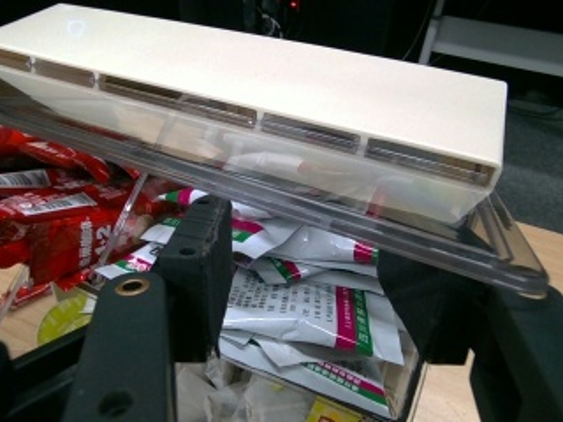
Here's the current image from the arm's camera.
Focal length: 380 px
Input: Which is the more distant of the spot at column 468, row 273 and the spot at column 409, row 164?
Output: spot at column 409, row 164
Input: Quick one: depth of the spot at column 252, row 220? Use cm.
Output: 15.3
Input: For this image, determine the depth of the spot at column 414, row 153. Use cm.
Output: 14.0
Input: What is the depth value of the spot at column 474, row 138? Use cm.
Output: 13.9
